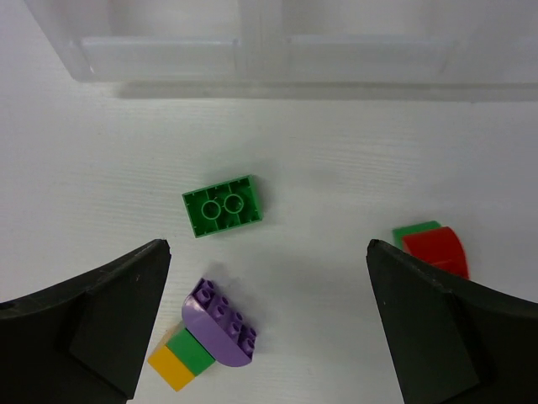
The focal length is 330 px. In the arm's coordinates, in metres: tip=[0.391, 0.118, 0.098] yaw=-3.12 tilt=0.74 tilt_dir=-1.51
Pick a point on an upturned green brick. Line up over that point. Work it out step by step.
Upturned green brick: pixel (223, 204)
Spot straight below the gripper: (273, 215)
Gap right in the image ≈ -0.033 m
Gap up in the image ≈ 0.010 m
Image right, in the arm's axes = (cos(yaw), sin(yaw)) = (cos(-3.12), sin(-3.12)) = (-1.000, -0.022)
Image up, in the arm's axes = (-sin(yaw), cos(yaw)) = (0.022, -1.000)
Move = gap right × image right + gap up × image up = -0.033 × (-1.000, -0.022) + 0.010 × (0.022, -1.000) = (0.033, -0.009) m
Target = tip + move = (0.391, 0.118) + (0.033, -0.009) = (0.424, 0.109) m
Length of the move = √(0.033² + (-0.009)²) = 0.034 m
Already lined up (within 0.02 m)? 0.034 ≥ 0.02, so no
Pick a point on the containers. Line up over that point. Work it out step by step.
Containers: pixel (261, 59)
Spot straight below the gripper: (273, 215)
Gap right in the image ≈ -0.005 m
Gap up in the image ≈ 0.096 m
Image right, in the arm's axes = (cos(yaw), sin(yaw)) = (cos(-3.12), sin(-3.12)) = (-1.000, -0.022)
Image up, in the arm's axes = (-sin(yaw), cos(yaw)) = (0.022, -1.000)
Move = gap right × image right + gap up × image up = -0.005 × (-1.000, -0.022) + 0.096 × (0.022, -1.000) = (0.007, -0.096) m
Target = tip + move = (0.391, 0.118) + (0.007, -0.096) = (0.398, 0.022) m
Length of the move = √(0.007² + (-0.096)²) = 0.096 m
Already lined up (within 0.02 m)? 0.096 ≥ 0.02, so no
